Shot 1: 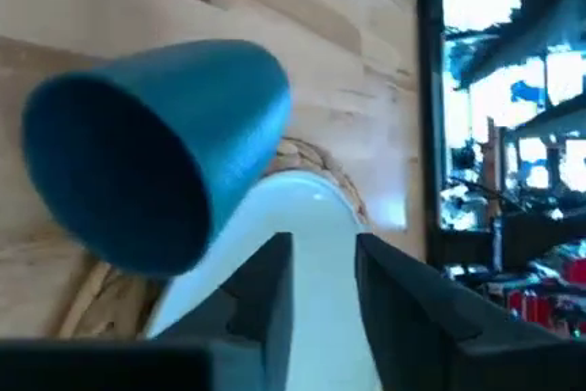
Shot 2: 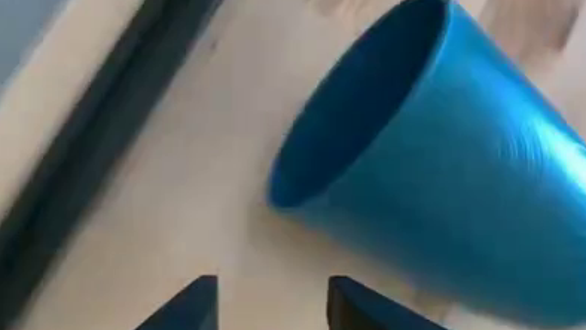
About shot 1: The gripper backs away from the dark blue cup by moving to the right.
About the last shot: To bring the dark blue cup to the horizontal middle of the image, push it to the left.
